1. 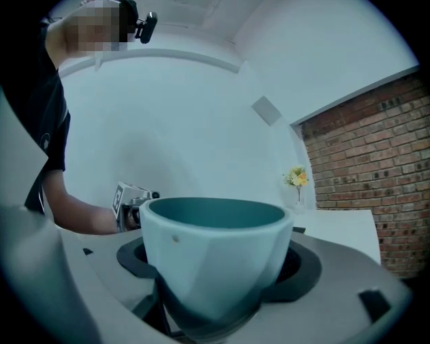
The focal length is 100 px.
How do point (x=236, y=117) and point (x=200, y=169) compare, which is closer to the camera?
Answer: Point (x=200, y=169)
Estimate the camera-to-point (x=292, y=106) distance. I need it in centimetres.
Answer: Around 58.4 centimetres
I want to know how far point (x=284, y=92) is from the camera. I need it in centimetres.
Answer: Around 60.5 centimetres
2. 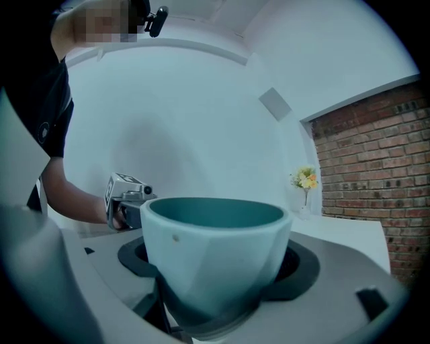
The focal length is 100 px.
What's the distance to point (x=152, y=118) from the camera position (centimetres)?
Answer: Around 38.5 centimetres
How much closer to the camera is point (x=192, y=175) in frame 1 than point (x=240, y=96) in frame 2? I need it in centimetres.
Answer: 9.9 centimetres
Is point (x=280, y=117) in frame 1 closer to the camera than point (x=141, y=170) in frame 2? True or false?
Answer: False
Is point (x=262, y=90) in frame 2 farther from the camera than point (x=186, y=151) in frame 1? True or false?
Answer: True
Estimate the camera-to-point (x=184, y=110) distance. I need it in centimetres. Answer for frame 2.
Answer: Around 44.1 centimetres
